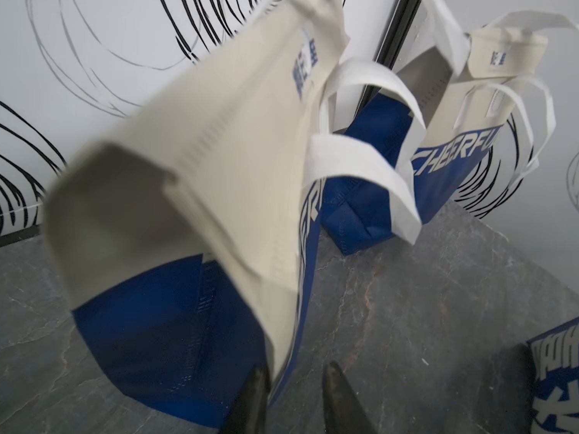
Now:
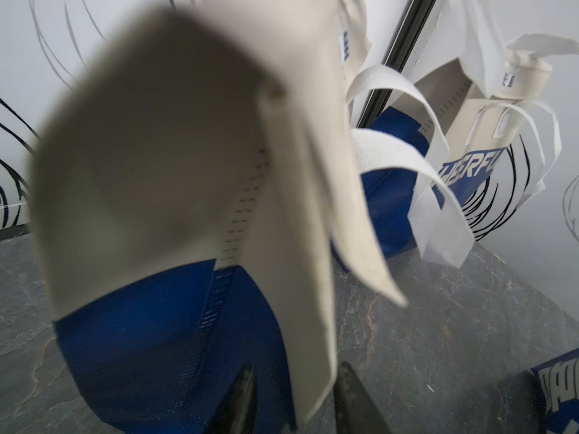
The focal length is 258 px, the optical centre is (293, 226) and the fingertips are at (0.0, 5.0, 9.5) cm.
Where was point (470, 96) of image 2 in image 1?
[453, 81]
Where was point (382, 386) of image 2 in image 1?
[377, 360]
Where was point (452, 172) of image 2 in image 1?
[443, 155]
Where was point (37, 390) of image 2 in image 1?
[67, 370]
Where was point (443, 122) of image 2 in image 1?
[427, 109]
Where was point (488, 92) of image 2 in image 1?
[474, 74]
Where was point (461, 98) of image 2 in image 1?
[445, 84]
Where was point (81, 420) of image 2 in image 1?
[106, 394]
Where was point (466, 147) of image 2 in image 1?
[456, 130]
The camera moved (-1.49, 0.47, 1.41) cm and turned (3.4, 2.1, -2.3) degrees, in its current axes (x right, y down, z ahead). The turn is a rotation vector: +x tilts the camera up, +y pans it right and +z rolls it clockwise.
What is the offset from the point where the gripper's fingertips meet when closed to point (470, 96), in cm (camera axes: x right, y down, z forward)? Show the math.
Same point in image 1: (453, 81)
Lens distortion: small
Corrected for the turn = (453, 81) rotated by (-3.4, -2.1, 2.3) degrees = (441, 109)
Disparity in x = 441 - 470 = -29 px
Pixels from centre = 441 - 293 = 148 px
Depth = (focal length * move right - pixels from centre * move ahead) / disparity = (258 * (-1.49) - 148 * 1.41) / (-29) = (-384.42 - 208.68) / (-29) = -593.1 / (-29) = 20.5 cm
Right of the camera ≈ 14.1 cm
Down from the camera ≈ -9.7 cm
Offset = (right, down, depth) - fingertips = (14.1, -9.7, 20.5) - (0.0, 5.0, 9.5) = (14.1, -14.7, 11.0) cm
Between the fingers? no
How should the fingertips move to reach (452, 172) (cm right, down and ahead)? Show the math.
Same point in image 1: (443, 155)
Lens distortion: small
Corrected for the turn = (443, 155) rotated by (-3.4, -2.1, 2.3) degrees = (431, 178)
Disparity in x = 431 - 452 = -21 px
Pixels from centre = 431 - 293 = 138 px
Depth = (focal length * move right - pixels from centre * move ahead) / disparity = (258 * (-1.49) - 138 * 1.41) / (-21) = (-384.42 - 194.58) / (-21) = -579 / (-21) = 27.6 cm
Right of the camera ≈ 17.0 cm
Down from the camera ≈ -5.4 cm
Offset = (right, down, depth) - fingertips = (17.0, -5.4, 27.6) - (0.0, 5.0, 9.5) = (17.0, -10.4, 18.1) cm
Between the fingers? no
